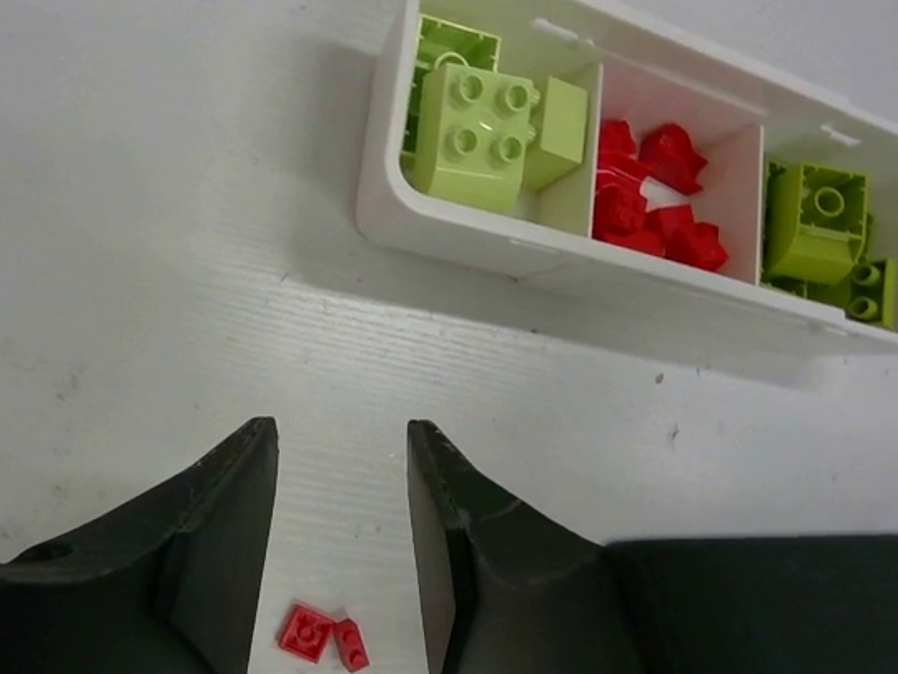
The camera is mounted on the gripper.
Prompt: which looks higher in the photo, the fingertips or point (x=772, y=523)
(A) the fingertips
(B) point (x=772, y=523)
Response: A

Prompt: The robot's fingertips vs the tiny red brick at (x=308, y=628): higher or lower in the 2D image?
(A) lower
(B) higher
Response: B

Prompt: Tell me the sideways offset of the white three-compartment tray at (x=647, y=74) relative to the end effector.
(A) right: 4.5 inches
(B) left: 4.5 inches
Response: A

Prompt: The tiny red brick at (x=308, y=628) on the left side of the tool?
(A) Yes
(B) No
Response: A

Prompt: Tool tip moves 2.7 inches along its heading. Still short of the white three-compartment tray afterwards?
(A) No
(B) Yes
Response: B

